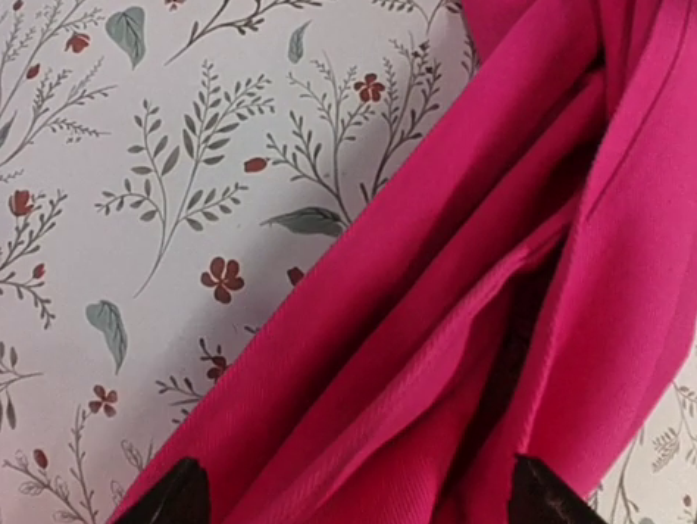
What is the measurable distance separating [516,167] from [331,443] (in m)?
0.119

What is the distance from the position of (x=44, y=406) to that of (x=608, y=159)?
22.2 centimetres

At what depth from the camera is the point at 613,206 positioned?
5.61 inches

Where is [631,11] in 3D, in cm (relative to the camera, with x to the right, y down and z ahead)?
(12.1, -10.5, 17.2)

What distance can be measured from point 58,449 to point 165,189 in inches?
4.50

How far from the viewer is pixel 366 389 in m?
0.154

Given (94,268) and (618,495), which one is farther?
(618,495)

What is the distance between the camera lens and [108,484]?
0.554 ft

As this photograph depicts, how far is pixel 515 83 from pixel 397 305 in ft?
0.330

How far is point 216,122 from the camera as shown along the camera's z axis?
198 millimetres

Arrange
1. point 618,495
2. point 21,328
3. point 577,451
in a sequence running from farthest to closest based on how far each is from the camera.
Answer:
point 618,495 > point 21,328 > point 577,451

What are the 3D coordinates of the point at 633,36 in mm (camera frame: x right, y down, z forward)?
(115, -90, 165)

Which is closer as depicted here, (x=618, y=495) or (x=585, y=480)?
(x=585, y=480)

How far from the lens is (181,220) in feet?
0.624

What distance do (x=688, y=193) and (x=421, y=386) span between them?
11.3cm

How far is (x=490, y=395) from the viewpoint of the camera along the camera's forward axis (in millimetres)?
169

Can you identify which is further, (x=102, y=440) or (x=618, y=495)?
(x=618, y=495)

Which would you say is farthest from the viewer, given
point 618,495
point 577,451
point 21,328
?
point 618,495

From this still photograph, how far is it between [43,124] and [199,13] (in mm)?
86

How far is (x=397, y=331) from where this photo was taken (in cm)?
16.0

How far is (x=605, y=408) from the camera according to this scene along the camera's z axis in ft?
0.464

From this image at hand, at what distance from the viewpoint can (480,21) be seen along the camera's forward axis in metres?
0.218

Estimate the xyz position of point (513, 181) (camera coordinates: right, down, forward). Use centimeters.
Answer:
(6.1, -2.9, 17.6)
